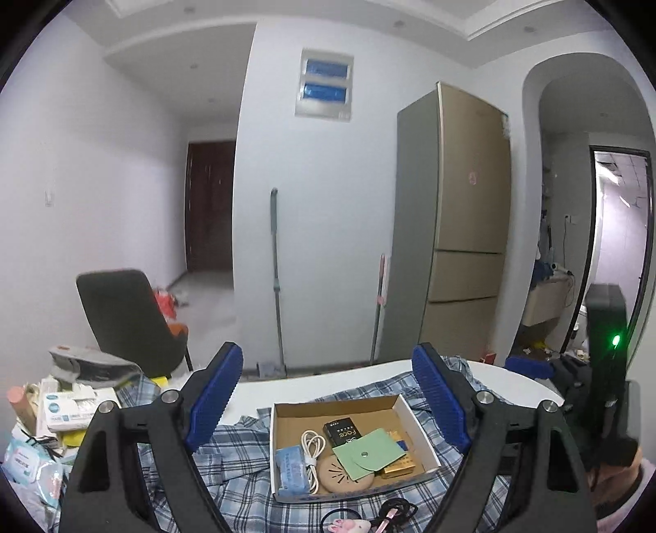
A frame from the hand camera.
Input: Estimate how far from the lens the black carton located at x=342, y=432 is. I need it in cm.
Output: Somewhere near 35.9 cm.
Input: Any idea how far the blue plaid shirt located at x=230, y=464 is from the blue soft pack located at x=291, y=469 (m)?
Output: Straight line: 0.092 m.
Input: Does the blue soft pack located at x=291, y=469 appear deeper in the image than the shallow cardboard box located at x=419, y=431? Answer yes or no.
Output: no
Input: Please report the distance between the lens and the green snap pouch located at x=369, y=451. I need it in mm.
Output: Roughly 314 mm from the viewpoint.
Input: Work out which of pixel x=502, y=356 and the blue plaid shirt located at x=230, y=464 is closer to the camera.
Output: The blue plaid shirt located at x=230, y=464 is in front.
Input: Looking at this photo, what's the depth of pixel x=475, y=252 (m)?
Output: It's roughly 1.085 m from the lens.
